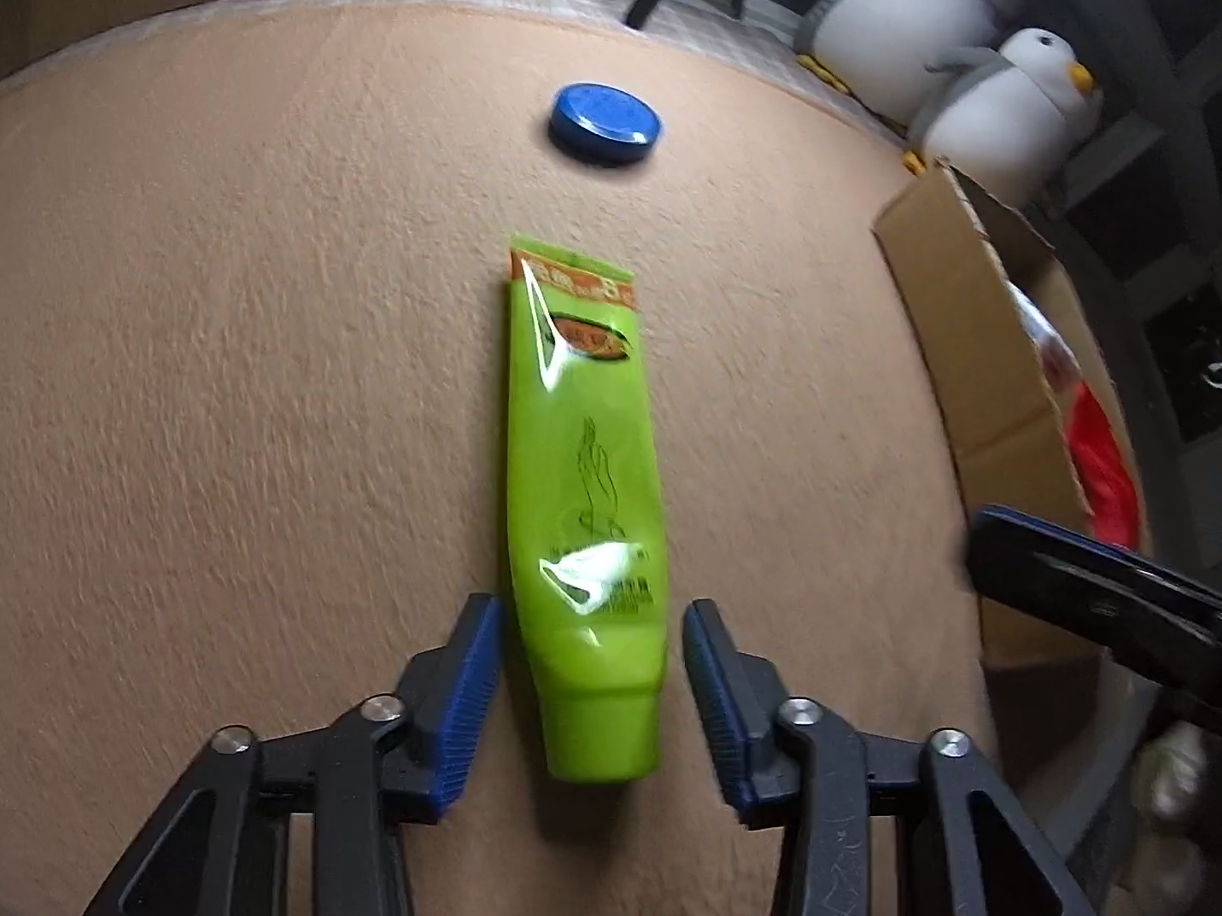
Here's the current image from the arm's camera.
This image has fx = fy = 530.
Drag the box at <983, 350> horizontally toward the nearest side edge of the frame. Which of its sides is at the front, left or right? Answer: Right.
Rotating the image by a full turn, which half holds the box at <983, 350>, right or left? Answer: Right.
